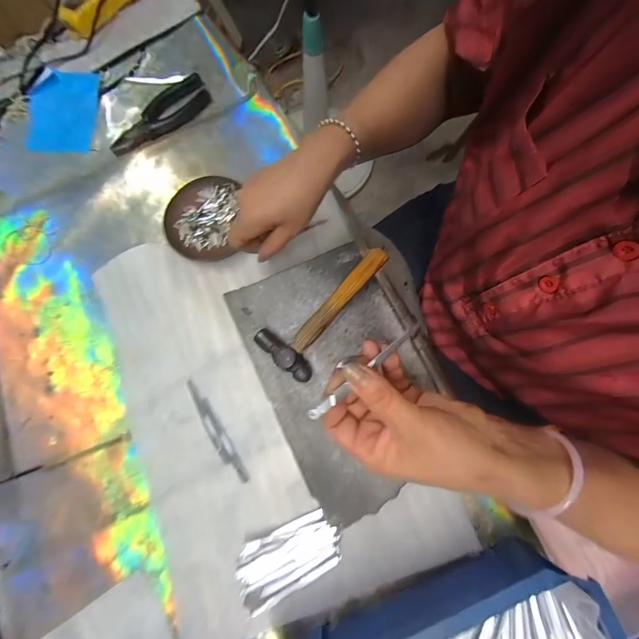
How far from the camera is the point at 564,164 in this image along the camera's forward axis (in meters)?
0.193

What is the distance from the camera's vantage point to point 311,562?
0.996 feet

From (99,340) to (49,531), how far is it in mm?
215

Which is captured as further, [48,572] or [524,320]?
[48,572]

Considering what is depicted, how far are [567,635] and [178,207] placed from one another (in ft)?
1.950

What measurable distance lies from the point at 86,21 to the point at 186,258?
41.5 cm

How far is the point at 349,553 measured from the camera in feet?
1.016

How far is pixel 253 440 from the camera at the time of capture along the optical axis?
1.099 feet

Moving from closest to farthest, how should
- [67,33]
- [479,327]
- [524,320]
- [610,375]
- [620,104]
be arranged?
1. [620,104]
2. [610,375]
3. [524,320]
4. [479,327]
5. [67,33]

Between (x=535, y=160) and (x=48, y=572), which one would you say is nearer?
(x=535, y=160)

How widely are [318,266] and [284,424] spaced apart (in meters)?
0.163

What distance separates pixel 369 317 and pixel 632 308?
0.185 metres

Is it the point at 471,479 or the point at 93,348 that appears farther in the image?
the point at 93,348

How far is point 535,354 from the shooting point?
242mm

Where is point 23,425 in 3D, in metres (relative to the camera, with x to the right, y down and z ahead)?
(-0.353, 0.127, 0.353)

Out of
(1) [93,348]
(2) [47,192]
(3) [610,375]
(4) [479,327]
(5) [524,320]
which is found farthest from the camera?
(2) [47,192]

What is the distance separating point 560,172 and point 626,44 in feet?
0.206

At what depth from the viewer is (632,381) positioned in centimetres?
19.2

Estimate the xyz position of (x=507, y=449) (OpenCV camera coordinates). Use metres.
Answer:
(0.120, 0.083, 0.189)

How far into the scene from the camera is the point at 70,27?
1.562 ft

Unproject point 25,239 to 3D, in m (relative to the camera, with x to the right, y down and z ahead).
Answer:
(-0.393, -0.106, 0.396)

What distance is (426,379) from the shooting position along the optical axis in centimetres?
28.6

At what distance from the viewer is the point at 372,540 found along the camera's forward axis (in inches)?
12.28
